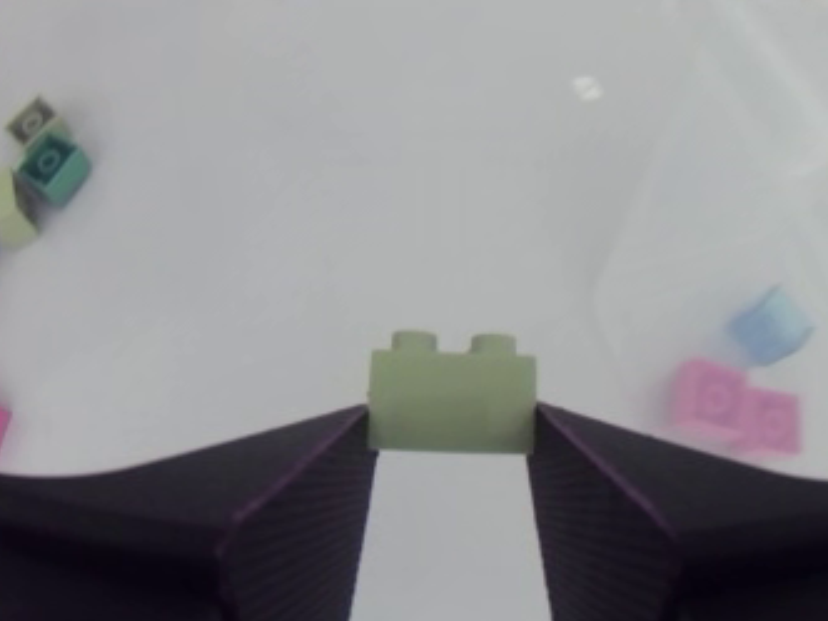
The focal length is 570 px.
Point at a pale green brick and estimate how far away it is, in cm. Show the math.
Pixel: (450, 395)
Endpoints: (367, 390), (534, 396)
Size in pixels = sqrt((534 - 367)^2 + (396 - 390)^2) = 167 px
Real size: about 3.0 cm
Depth = focal length * real size / size in pixels = 570 * 3.0 / 167 = 10.2 cm
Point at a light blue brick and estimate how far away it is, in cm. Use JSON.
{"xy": [766, 322], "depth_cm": 14.6}
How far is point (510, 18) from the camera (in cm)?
36.8
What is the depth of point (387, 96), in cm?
31.8
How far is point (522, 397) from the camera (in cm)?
10.1
